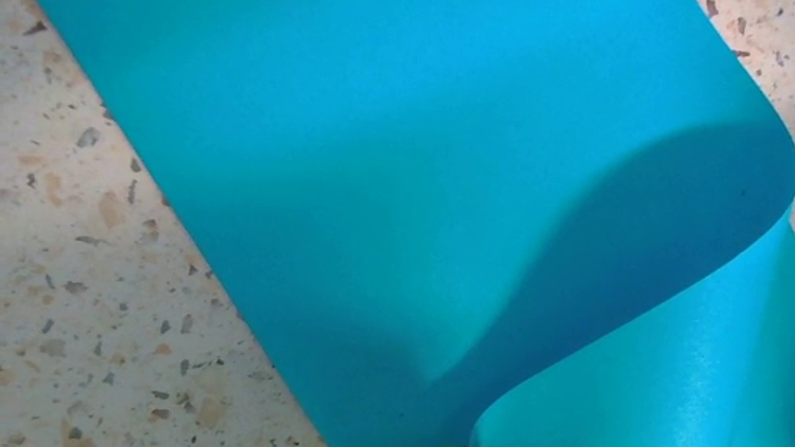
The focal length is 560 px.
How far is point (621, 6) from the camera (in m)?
0.101
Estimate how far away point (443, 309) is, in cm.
9.8
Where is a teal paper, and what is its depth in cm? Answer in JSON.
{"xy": [472, 166], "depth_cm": 9.8}
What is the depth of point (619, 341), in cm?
10.5
